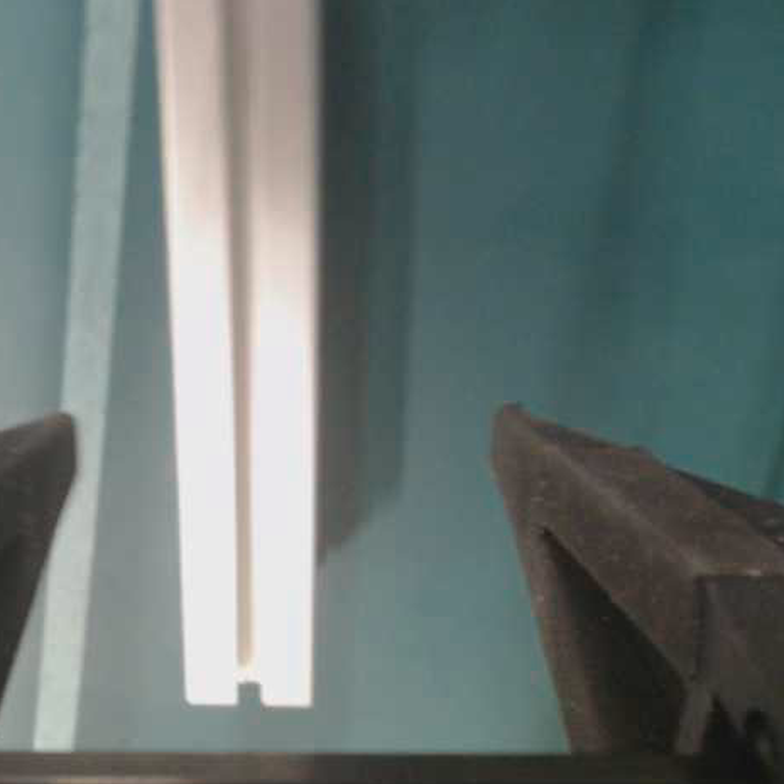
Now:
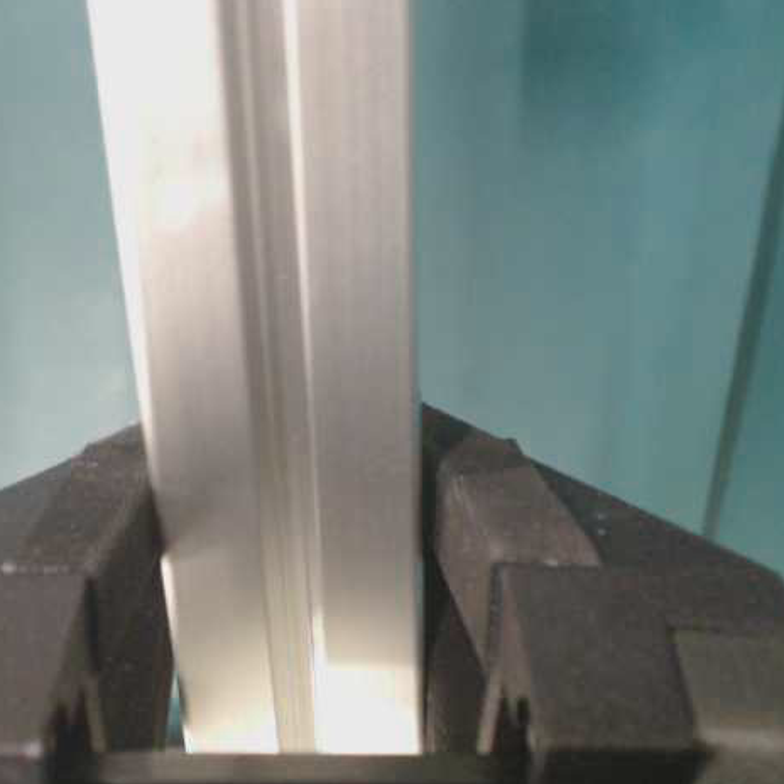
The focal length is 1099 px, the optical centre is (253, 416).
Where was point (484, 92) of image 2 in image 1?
[495, 303]
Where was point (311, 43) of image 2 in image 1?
out of view
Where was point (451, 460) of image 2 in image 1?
on the gripper
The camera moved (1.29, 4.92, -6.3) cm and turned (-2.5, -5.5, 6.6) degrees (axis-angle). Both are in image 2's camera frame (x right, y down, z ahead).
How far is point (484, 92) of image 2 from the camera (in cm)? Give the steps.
Same point in image 1: (495, 303)
Lens distortion: small
With the camera's turn undone = (495, 303) rotated by (2.5, 5.5, -6.6) degrees = (592, 217)
Shift in y = 217 − 92 = 125 px
Pixels from centre = 217 − 416 = -199 px
Depth = (focal length × move down − pixels from centre × move ahead) / shift = (1099 × 4.92 − (-199) × (-6.3)) / 125 = (5407.08 − 1253.7) / 125 = 4153.38 / 125 = 33.2 cm
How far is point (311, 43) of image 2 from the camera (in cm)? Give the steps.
Same point in image 1: out of view, so can't triangulate
Depth ≈ 10.7 cm
